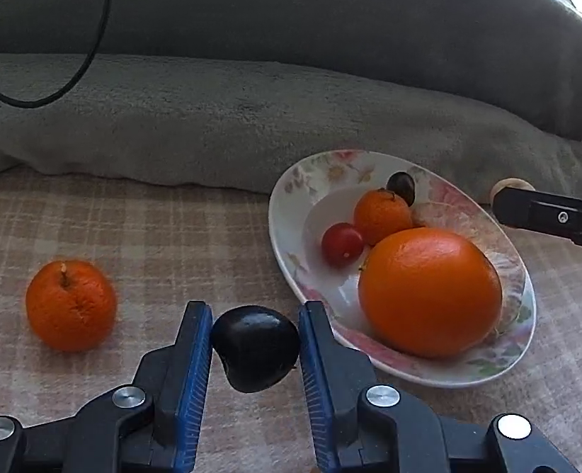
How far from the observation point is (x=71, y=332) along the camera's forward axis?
0.160 meters

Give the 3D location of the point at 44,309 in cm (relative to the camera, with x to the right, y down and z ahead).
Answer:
(-10.0, 3.2, 15.6)

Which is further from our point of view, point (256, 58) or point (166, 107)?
point (256, 58)

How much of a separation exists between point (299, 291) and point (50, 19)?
0.697ft

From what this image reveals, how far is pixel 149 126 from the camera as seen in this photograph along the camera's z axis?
22.7 centimetres

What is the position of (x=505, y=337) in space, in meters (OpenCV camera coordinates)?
(0.125, 0.060, 0.227)

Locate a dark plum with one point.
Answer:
(255, 346)

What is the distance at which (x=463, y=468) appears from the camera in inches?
2.61

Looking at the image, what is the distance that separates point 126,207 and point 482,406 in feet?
0.788

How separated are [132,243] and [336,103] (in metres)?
0.161

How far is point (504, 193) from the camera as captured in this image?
0.191 meters

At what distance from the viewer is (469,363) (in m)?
0.207

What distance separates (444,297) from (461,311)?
0.44 inches

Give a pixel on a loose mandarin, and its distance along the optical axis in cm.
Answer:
(71, 306), 16.0 cm

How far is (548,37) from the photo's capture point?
0.316 m

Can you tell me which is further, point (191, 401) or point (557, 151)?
point (557, 151)

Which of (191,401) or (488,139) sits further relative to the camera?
(488,139)

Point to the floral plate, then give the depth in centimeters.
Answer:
[289,221], 24.2 centimeters

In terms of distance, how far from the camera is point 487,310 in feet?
0.631

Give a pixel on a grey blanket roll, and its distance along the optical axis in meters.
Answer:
(123, 115), 0.217 meters

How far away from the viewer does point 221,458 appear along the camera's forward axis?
0.543 feet
